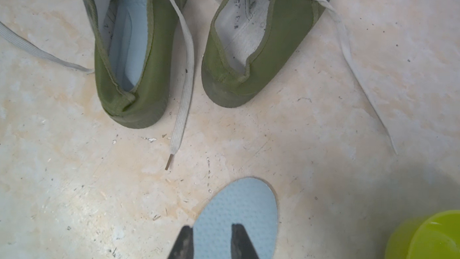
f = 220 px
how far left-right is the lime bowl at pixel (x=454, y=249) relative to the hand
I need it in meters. right by 0.235
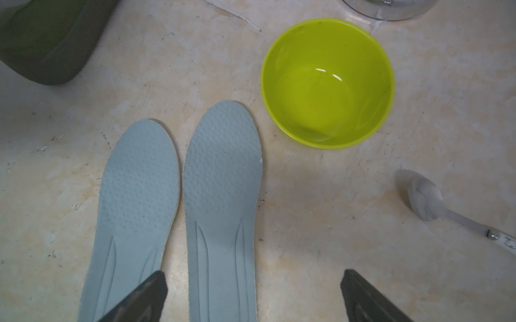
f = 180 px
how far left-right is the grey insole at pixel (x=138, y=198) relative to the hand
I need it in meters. left by 0.123
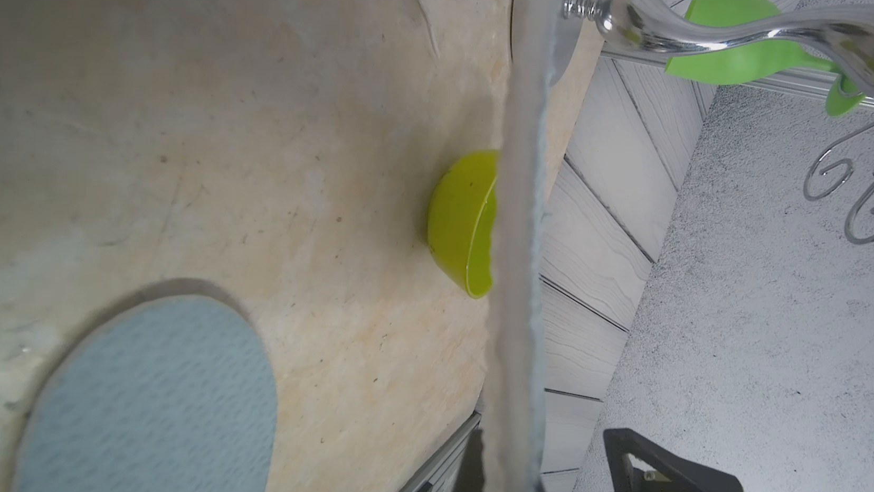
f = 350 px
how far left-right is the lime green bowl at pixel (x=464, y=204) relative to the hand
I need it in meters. left by 0.011
